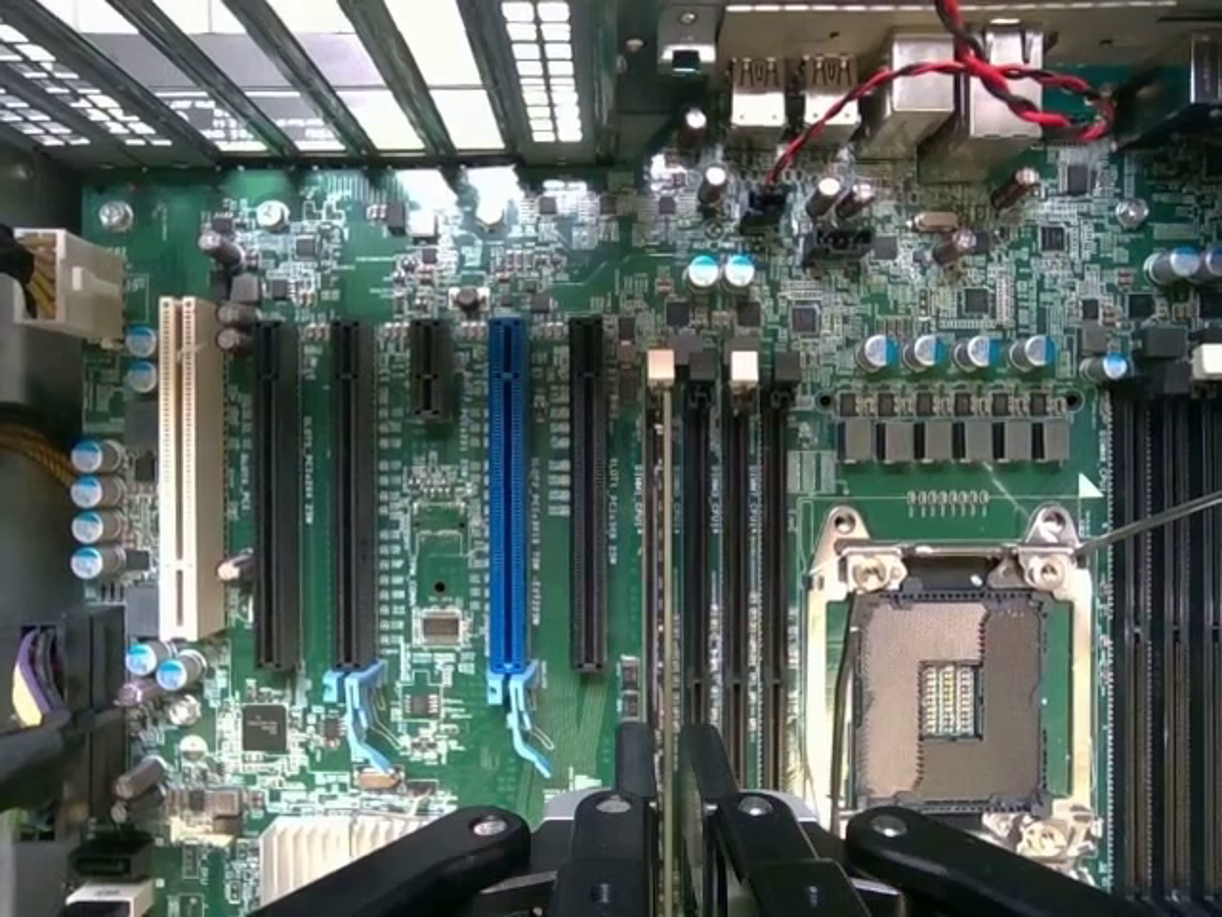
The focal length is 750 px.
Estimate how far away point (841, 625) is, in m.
0.198
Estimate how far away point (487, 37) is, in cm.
14.0
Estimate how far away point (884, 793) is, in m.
0.197
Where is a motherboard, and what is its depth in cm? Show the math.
Position in the image: (506, 463)
Endpoints: (87, 544), (1122, 509)
Span in the image = √((1122 - 87)² + (544 - 509)²) = 1036 px
Actual span ≈ 27.3 cm
Depth = focal length · actual span / span in the image = 750 · 27.3 / 1036 = 19.8 cm
